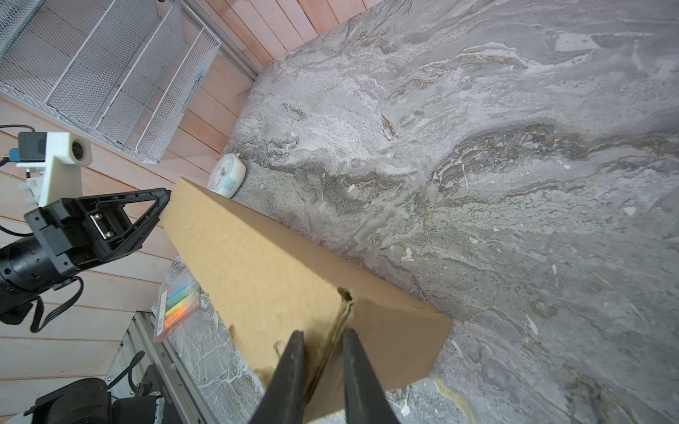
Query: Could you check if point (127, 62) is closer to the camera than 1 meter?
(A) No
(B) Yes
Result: (B) Yes
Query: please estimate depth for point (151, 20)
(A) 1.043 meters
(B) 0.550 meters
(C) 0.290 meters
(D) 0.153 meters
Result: (B) 0.550 meters
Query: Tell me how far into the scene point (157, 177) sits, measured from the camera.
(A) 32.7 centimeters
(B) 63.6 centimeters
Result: (B) 63.6 centimeters
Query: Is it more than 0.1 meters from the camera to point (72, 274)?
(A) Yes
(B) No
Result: (A) Yes
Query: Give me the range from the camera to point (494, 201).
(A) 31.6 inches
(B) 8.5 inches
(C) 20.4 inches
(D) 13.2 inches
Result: (B) 8.5 inches
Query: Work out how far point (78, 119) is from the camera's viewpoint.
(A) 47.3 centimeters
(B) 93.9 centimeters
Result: (A) 47.3 centimeters
